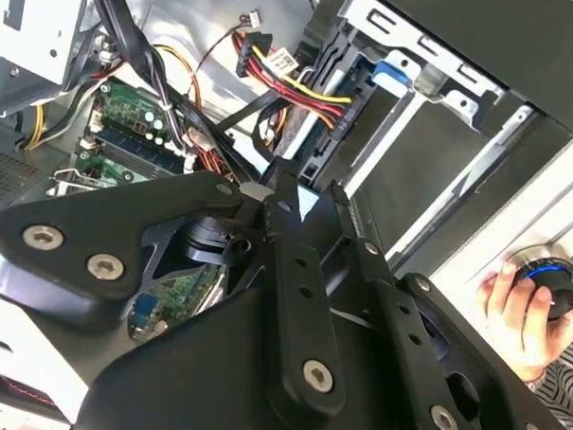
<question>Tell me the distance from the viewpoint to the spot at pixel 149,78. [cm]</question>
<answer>Approx. 25.5 centimetres</answer>
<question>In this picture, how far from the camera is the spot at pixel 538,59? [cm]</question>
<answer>Approx. 15.5 centimetres</answer>
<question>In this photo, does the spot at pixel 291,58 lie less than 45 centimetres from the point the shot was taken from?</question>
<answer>Yes</answer>
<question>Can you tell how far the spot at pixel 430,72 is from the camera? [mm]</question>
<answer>Approx. 182 millimetres</answer>
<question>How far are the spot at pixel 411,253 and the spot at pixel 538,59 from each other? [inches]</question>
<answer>Approx. 4.3 inches</answer>
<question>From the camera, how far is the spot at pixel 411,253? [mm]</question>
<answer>Approx. 211 millimetres</answer>
